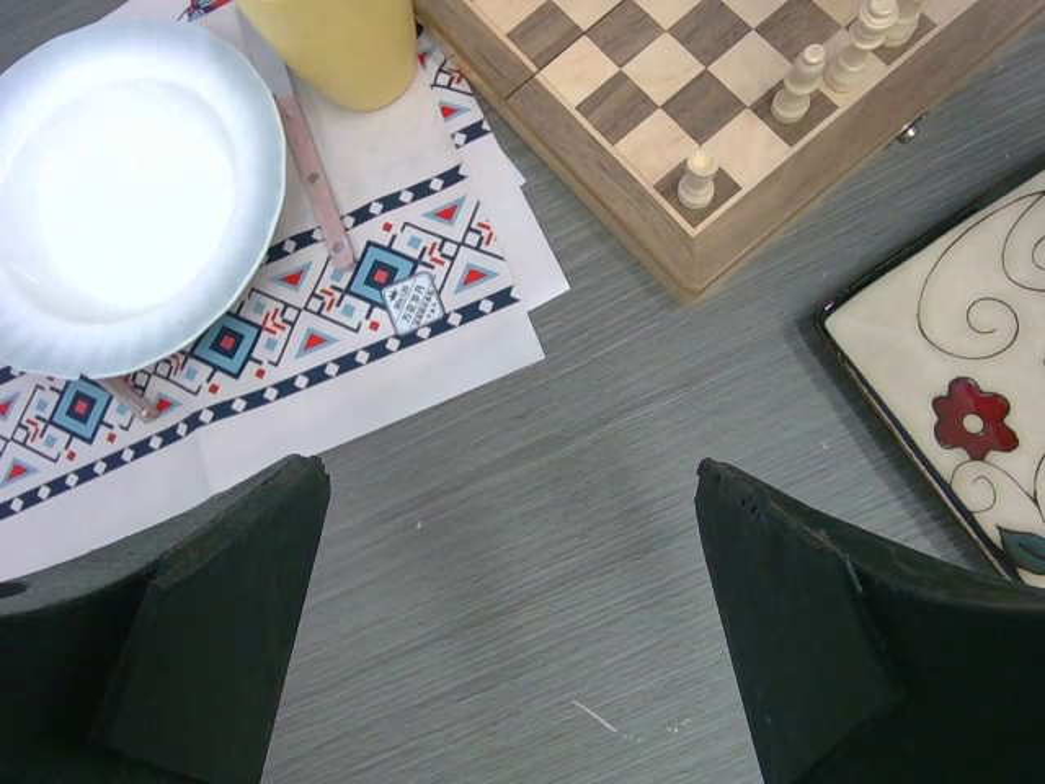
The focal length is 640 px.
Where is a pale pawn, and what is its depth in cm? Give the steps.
Location: (792, 102)
Edge pixels: (781, 122), (822, 46)
Size in pixels = sqrt((822 - 781)**2 + (122 - 46)**2) = 86 px
Actual size ~ 4.0 cm
Distance = focal length * actual size / size in pixels = 640 * 4.0 / 86 = 29.8 cm
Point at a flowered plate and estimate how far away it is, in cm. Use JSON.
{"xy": [938, 334], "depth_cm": 29.5}
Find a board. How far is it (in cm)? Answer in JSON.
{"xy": [614, 89], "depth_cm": 32.3}
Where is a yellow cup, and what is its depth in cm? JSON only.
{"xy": [353, 48], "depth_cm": 31.1}
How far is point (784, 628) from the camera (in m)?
0.10
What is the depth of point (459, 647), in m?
0.32
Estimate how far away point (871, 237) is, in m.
0.32
